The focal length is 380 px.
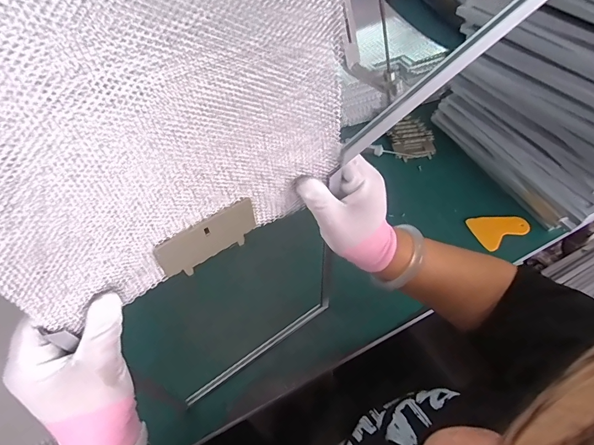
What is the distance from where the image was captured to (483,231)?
65.7 centimetres

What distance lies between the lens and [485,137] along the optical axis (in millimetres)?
690

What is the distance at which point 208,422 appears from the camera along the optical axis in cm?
51.9

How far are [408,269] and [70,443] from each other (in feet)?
1.080

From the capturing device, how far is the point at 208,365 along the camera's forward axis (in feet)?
1.857

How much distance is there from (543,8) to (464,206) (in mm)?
327

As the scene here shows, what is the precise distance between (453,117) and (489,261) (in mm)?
403

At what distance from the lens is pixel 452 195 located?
0.720 m

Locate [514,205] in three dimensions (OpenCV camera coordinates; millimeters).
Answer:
(405, -31, 694)

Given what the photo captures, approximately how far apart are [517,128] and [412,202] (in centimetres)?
21.2

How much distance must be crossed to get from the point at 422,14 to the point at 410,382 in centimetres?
99.8

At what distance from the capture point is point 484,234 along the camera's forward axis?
65.5cm

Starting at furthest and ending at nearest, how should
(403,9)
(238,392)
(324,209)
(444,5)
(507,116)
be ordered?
(403,9)
(444,5)
(507,116)
(238,392)
(324,209)

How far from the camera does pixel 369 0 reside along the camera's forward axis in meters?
1.004

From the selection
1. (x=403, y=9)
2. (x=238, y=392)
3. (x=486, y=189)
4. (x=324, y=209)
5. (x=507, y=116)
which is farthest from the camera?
(x=403, y=9)

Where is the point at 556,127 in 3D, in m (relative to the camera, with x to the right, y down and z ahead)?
(0.387, -0.142, 0.556)

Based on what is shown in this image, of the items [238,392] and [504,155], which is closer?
[238,392]

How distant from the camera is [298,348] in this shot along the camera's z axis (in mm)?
581

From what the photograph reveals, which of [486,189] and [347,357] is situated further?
[486,189]

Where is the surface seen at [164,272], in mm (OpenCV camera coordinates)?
(-107, 41, 310)

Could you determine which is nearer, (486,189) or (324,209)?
(324,209)

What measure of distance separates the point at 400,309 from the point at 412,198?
243mm

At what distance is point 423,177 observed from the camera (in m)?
0.751
